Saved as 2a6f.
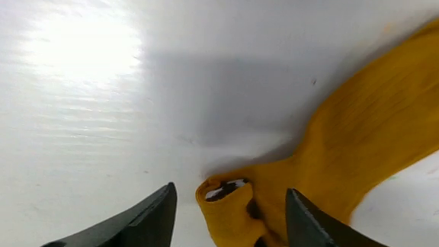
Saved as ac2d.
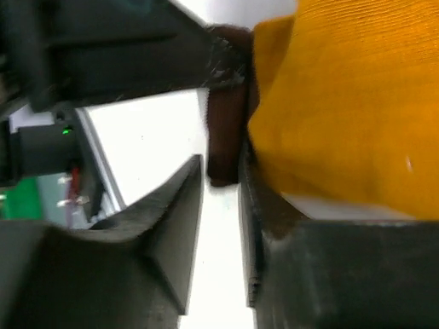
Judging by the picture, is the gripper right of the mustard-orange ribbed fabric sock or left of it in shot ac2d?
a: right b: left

b

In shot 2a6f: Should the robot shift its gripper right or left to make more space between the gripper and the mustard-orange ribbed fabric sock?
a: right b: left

b

